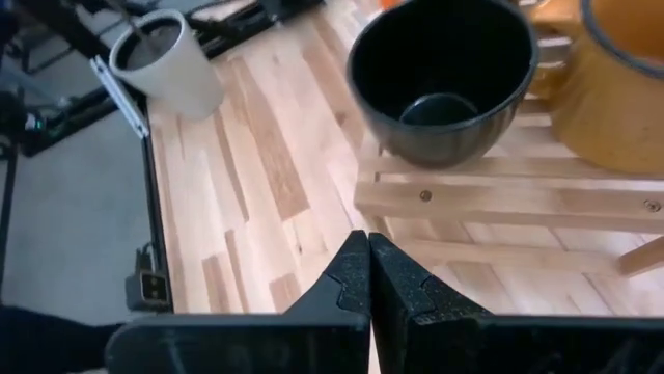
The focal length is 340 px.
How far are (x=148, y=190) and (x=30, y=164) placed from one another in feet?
6.087

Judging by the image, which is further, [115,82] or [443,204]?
[115,82]

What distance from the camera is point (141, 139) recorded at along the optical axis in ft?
2.102

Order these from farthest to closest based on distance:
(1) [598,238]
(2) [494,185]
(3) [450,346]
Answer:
(1) [598,238], (2) [494,185], (3) [450,346]

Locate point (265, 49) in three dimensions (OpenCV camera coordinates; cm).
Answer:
(-14.3, -27.6, 65.5)

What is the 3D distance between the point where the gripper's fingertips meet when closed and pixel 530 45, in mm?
159

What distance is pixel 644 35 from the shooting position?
226 mm

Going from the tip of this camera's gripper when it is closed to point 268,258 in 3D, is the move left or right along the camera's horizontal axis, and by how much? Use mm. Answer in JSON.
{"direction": "left", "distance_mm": 107}

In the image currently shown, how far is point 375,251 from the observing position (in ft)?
0.290

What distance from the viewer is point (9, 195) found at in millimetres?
1749

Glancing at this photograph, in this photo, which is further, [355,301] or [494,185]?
[494,185]

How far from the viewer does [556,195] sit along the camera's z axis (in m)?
0.239

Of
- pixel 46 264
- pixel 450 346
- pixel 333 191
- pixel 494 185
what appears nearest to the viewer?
pixel 450 346

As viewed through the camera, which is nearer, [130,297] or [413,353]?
[413,353]

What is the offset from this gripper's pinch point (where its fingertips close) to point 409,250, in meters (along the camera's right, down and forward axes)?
(0.078, 0.057, 0.320)

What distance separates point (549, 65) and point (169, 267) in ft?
1.687

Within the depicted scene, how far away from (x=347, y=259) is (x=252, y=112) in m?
0.551

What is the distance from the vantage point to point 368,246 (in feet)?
0.306

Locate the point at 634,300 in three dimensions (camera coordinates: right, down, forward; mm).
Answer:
(301, 111, 342)

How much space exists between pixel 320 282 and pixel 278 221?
1.372ft

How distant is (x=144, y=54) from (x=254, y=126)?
0.207 metres

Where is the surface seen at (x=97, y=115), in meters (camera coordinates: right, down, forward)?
(-0.507, -0.158, 0.702)

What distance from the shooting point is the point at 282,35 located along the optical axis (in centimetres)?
65.8

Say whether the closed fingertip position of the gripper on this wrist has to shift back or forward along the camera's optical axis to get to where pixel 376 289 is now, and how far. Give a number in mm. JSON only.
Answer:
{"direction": "back", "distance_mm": 24}

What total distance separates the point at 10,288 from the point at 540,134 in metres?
2.100

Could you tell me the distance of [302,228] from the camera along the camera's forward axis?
1.534ft

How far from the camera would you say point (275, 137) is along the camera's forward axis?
21.69 inches
